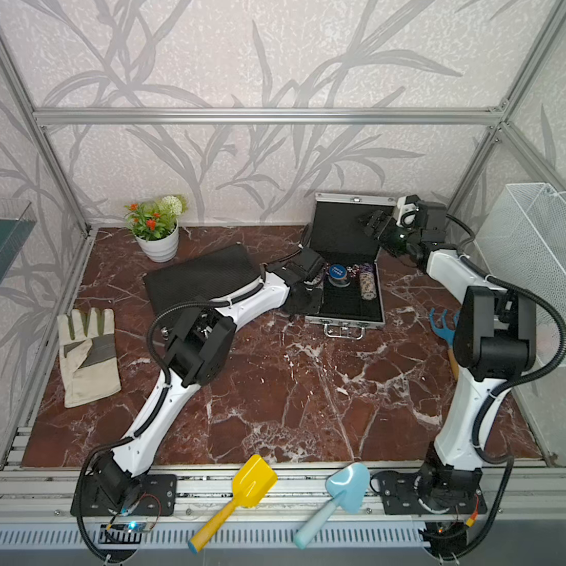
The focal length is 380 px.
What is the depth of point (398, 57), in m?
0.872
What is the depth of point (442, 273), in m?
0.707
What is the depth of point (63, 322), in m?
0.989
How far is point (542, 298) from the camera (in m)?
0.531
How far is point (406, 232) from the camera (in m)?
0.878
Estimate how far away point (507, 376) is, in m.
0.566
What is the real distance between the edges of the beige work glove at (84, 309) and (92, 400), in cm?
24.6
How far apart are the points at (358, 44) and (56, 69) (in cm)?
70.0
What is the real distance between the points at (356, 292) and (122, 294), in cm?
65.3
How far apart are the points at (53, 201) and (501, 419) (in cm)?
128.2
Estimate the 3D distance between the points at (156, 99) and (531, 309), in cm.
89.3
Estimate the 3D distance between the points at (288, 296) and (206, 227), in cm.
54.5
